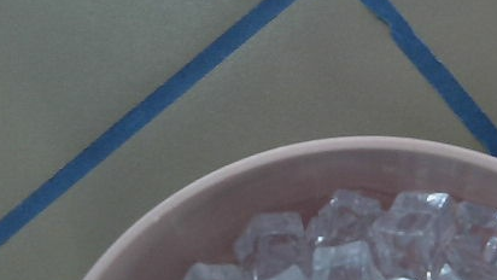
What's the grasp width for the ice seen at (x=272, y=244)?
A) 1.6 cm B) 2.7 cm
B
Give me the range from the camera to the ice seen at (x=272, y=244).
A) 20.3 cm B) 34.6 cm
A
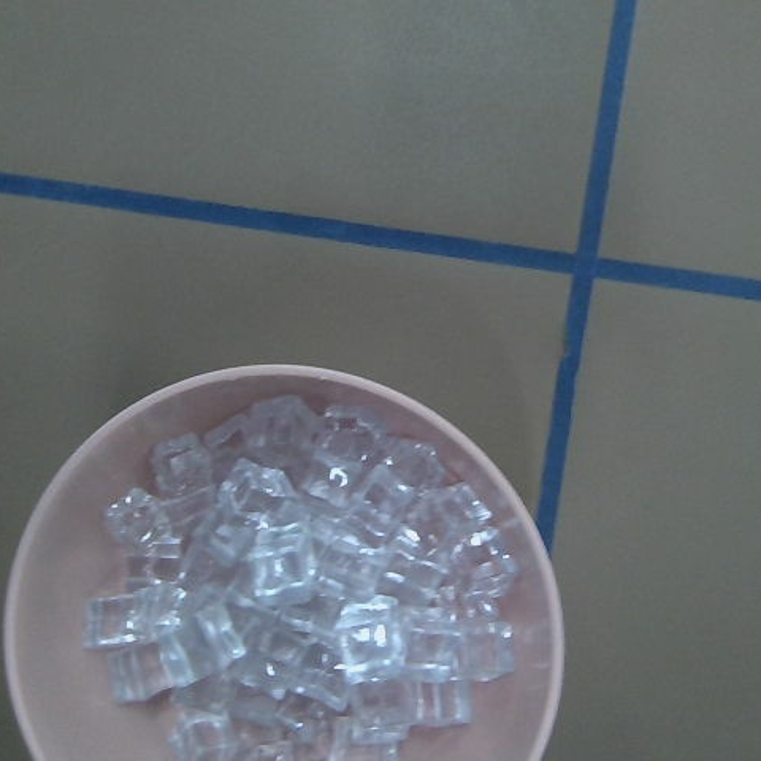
Give me the range from the camera to the ice seen at (x=181, y=460).
A) 31.1 cm B) 70.6 cm C) 106.4 cm D) 46.8 cm
A
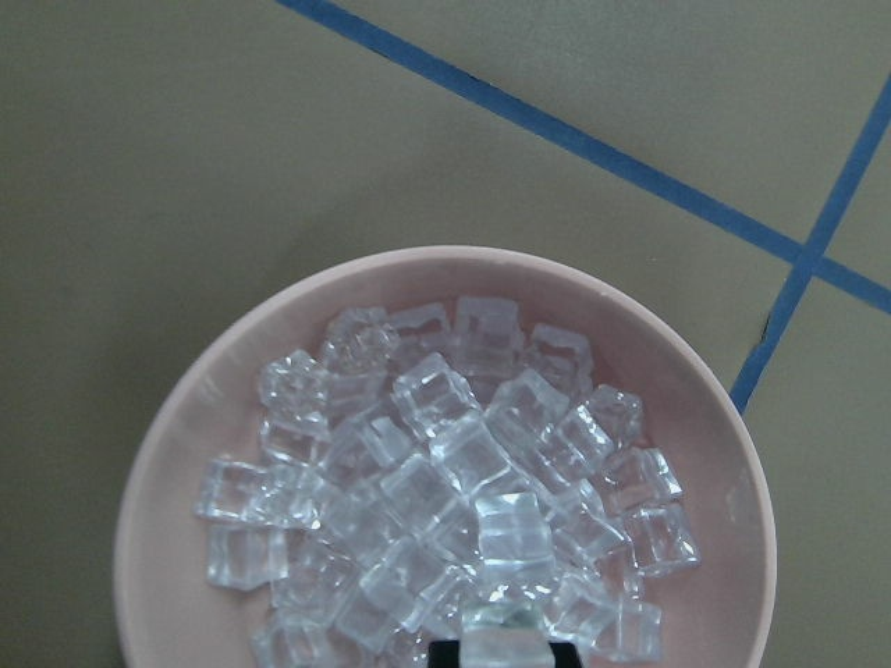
Give me the range from the camera to the ice seen at (x=666, y=550).
A) 24.0 cm B) 15.9 cm
A
